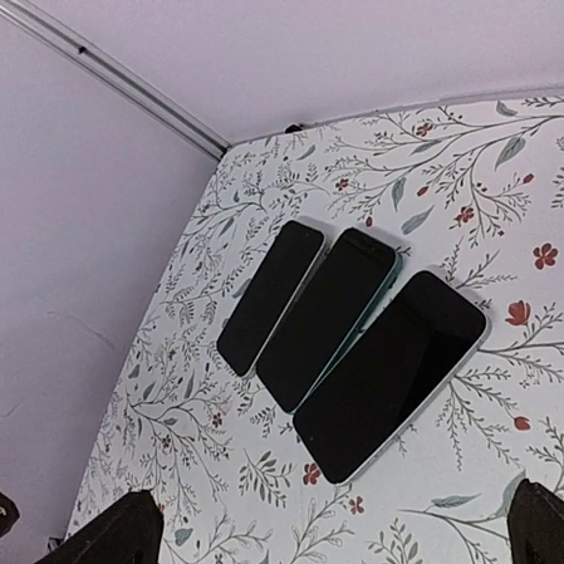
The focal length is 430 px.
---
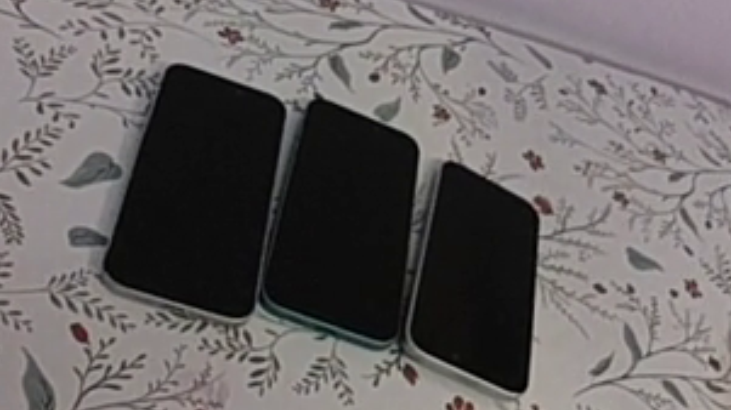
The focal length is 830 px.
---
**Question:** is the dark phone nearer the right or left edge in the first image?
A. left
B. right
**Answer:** B

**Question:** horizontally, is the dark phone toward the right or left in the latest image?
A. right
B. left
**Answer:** B

